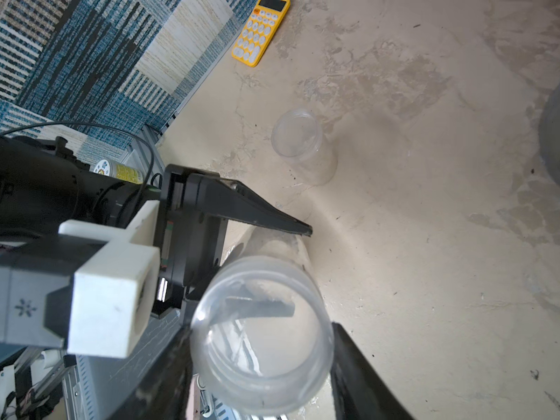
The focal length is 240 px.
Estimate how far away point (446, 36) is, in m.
0.346
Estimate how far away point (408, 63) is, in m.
0.365
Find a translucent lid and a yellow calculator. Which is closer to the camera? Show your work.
Translucent lid: pixel (279, 377), depth ≈ 8.9 cm
Yellow calculator: pixel (265, 29), depth ≈ 50.1 cm
Depths: 8.9 < 50.1
Closer: translucent lid
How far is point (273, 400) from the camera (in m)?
0.087
